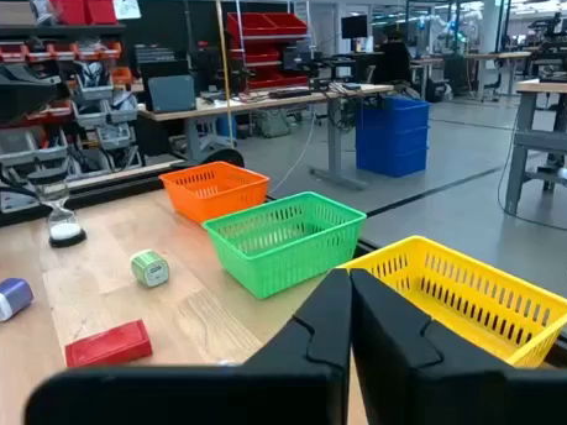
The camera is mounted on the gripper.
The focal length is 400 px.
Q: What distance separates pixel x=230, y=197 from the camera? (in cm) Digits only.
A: 55
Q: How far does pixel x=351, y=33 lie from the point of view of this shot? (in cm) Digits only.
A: 482
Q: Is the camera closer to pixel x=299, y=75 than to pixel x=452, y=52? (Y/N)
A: Y
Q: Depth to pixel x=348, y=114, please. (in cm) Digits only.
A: 325
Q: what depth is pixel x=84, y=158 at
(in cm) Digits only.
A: 223
